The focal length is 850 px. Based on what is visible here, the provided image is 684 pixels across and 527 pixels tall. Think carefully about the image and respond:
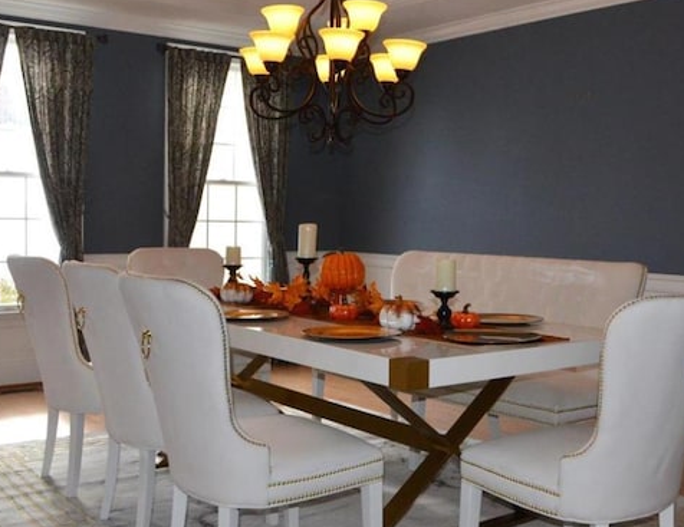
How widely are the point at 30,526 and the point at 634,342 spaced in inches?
92.0

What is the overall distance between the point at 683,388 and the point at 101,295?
1.94 meters

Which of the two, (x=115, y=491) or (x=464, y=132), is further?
(x=464, y=132)

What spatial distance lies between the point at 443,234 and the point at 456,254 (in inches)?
77.4

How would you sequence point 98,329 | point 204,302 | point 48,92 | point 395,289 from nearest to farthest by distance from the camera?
point 204,302 < point 98,329 < point 395,289 < point 48,92

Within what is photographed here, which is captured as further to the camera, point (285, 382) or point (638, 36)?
point (285, 382)

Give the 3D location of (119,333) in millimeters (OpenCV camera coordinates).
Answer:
(-772, 244, 2987)

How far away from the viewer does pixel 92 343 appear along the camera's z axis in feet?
10.4

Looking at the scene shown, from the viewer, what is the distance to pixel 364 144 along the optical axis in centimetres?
724

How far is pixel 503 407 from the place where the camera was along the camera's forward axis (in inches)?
139

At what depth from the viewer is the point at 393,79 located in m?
3.59

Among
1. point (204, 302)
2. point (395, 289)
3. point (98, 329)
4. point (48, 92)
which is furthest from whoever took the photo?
point (48, 92)

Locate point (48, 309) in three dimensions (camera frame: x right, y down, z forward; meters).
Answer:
(-1.20, 0.19, 3.50)

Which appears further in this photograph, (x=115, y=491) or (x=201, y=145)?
(x=201, y=145)

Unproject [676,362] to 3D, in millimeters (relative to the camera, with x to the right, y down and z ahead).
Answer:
(884, 262, 2245)

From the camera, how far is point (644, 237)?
16.7ft

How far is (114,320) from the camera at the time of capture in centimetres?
300

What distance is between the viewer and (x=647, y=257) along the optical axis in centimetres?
510

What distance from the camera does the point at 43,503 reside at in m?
3.51

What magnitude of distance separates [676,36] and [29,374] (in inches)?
187

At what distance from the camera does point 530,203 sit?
5800 millimetres

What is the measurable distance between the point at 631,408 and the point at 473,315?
2.61 feet

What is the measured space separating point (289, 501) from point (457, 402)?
1.50 meters
